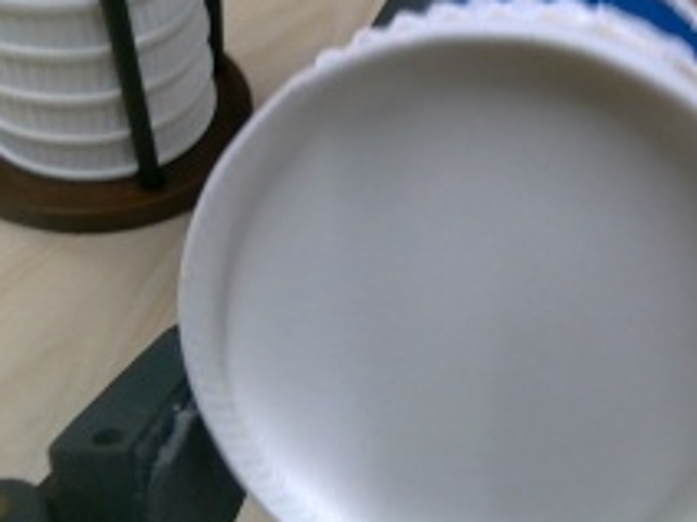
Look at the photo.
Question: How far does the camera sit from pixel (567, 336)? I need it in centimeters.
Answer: 7

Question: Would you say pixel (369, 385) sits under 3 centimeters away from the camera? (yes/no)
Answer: No.

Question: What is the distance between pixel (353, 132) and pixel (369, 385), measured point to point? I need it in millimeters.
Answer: 26

